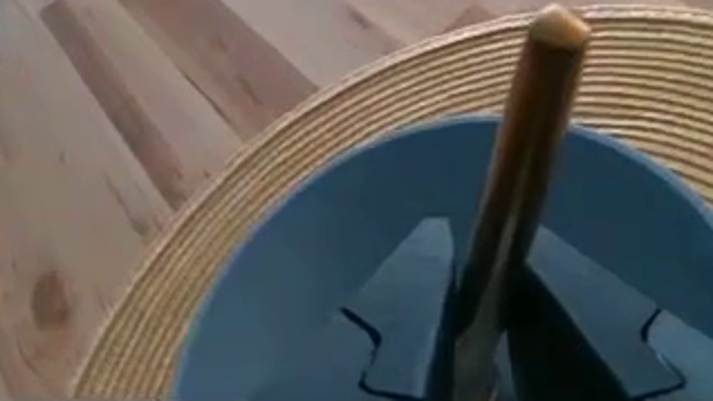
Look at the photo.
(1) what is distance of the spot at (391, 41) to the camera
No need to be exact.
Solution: 35 cm
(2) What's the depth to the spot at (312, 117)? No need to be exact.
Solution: 34 cm
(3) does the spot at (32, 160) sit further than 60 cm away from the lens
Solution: no
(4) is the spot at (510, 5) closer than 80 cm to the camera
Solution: yes
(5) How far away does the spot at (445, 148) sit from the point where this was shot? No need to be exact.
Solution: 22 cm
